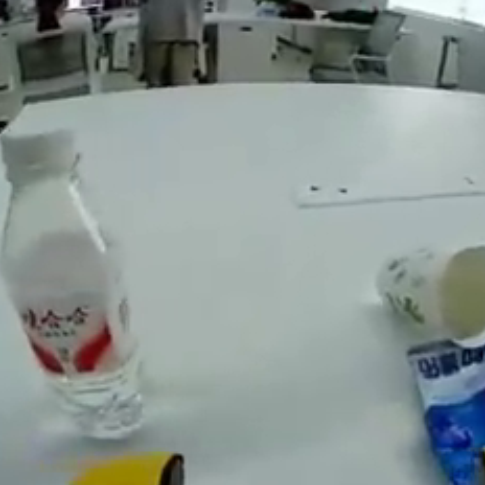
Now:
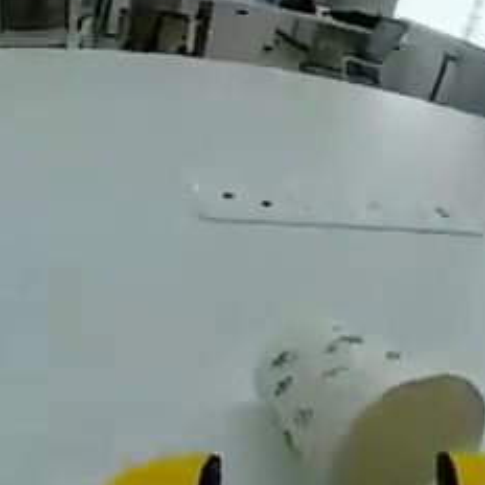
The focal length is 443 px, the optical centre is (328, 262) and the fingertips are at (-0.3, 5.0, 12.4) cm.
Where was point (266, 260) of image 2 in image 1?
[355, 226]
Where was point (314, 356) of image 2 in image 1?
[416, 255]
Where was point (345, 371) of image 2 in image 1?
[436, 253]
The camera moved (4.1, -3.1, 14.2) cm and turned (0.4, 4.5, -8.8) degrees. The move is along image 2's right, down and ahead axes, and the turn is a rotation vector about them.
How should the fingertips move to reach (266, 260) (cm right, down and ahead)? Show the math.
Match in image 1: (355, 226)
Lens distortion: small
Corrected for the turn = (355, 226) rotated by (-0.4, -4.5, 8.8) degrees = (325, 231)
Parallax in x = 325 - 266 = 59 px
Pixels from centre = 325 - 328 = -3 px
Depth = (focal length * move right - pixels from centre * move ahead) / parallax = (443 * 4.1 - (-3) * 14.2) / 59 = (1816.3 - (-42.6)) / 59 = 1858.9 / 59 = 31.5 cm
Right of the camera = (x - centre x) * depth / focal length = (266 - 328) * 31.5 / 443 = -4.4 cm
Down from the camera = (y - centre y) * depth / focal length = (260 - 262) * 31.5 / 443 = -0.1 cm
From the fingertips = (right, down, depth) - fingertips = (-4.4, -0.1, 31.5) - (-0.3, 5.0, 12.4) = (-4.1, -5.1, 19.1) cm
Between the fingers? no
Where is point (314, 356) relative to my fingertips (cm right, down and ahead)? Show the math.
Match in image 1: (416, 255)
Lens distortion: small
Corrected for the turn = (416, 255) rotated by (-0.4, -4.5, 8.8) degrees = (380, 269)
Parallax in y = 269 - 356 = -87 px
Pixels from centre = 269 - 262 = 7 px
Depth = (focal length * move down - pixels from centre * move ahead) / parallax = (443 * (-3.1) - 7 * 14.2) / (-87) = (-1373.3 - 99.4) / (-87) = -1472.7 / (-87) = 16.9 cm
Right of the camera = (x - centre x) * depth / focal length = (314 - 328) * 16.9 / 443 = -0.5 cm
Down from the camera = (y - centre y) * depth / focal length = (356 - 262) * 16.9 / 443 = 3.6 cm
From the fingertips = (right, down, depth) - fingertips = (-0.5, 3.6, 16.9) - (-0.3, 5.0, 12.4) = (-0.2, -1.4, 4.5) cm
Between the fingers? no
